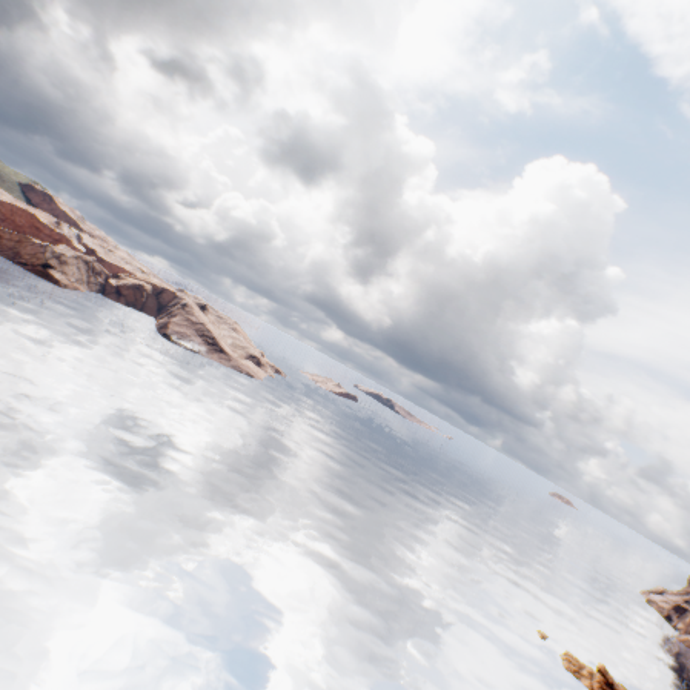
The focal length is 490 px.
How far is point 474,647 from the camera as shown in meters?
51.1

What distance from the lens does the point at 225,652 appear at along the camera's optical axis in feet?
107

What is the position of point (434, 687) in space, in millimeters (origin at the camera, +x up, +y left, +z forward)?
(-27826, -7368, 40741)

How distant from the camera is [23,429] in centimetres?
4702

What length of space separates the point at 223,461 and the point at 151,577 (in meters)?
29.3

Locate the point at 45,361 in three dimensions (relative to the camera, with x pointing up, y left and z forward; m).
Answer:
(-2.21, 39.38, 67.10)

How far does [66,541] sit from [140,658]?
1067cm

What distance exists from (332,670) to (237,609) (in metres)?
8.16

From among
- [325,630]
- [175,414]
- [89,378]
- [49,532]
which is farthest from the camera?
[175,414]

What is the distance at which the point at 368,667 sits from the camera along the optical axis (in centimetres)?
3882

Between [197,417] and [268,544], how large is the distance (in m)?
33.3

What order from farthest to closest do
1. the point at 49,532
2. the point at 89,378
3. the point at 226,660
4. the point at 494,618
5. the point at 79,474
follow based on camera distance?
the point at 89,378, the point at 494,618, the point at 79,474, the point at 49,532, the point at 226,660

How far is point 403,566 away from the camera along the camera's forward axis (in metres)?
62.6

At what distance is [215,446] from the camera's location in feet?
228

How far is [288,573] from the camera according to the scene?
46.4 metres

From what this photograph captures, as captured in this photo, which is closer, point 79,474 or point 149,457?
point 79,474

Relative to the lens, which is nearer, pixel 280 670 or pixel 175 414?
pixel 280 670

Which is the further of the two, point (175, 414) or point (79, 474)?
point (175, 414)

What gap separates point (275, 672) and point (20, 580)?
1664 centimetres

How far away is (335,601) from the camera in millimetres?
45904

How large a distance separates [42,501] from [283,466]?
41198mm

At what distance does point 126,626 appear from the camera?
101ft

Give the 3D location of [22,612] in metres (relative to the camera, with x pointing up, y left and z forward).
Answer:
(-14.44, 17.34, 28.04)
